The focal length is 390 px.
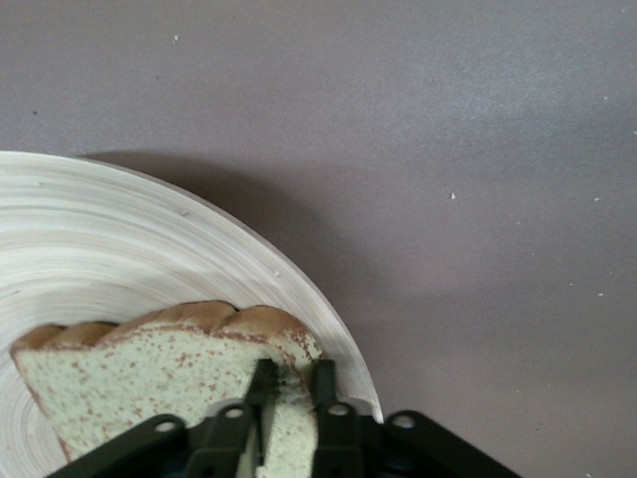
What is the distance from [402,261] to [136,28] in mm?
166

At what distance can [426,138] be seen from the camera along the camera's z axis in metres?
0.18

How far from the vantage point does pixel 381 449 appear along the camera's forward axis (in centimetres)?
10.6

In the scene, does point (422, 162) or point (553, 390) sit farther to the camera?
point (553, 390)

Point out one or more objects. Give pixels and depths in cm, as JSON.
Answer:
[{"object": "plate", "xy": [120, 239], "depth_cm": 16.6}, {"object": "bread", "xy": [150, 374], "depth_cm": 17.1}]

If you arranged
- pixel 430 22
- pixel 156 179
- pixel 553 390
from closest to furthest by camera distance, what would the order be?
pixel 156 179
pixel 430 22
pixel 553 390

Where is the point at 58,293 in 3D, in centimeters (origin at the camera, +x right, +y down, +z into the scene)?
(-12.9, 2.6, 18.7)

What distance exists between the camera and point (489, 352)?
0.20 metres

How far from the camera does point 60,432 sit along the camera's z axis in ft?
0.61

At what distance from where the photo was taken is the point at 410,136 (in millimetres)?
182

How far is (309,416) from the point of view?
17.2 centimetres

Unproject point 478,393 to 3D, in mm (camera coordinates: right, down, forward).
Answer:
(87, 84, 211)

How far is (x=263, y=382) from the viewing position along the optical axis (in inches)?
5.47

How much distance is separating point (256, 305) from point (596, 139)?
177mm

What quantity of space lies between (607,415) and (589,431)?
0.01 meters

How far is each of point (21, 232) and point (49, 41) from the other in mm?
88

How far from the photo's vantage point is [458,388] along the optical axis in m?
0.21

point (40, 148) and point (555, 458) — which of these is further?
point (555, 458)
